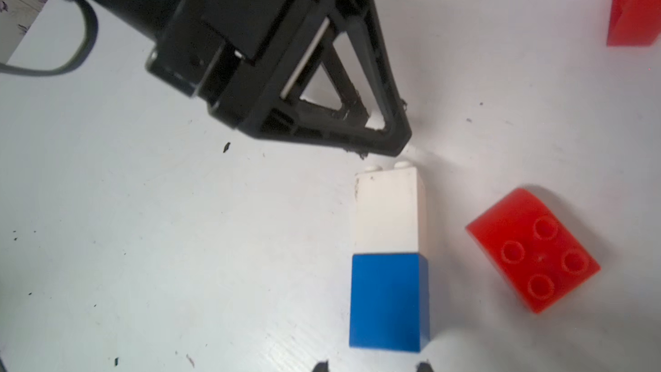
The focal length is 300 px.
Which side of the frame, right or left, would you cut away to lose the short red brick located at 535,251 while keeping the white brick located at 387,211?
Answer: right
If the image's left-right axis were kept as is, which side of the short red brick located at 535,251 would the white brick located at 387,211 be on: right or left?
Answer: left
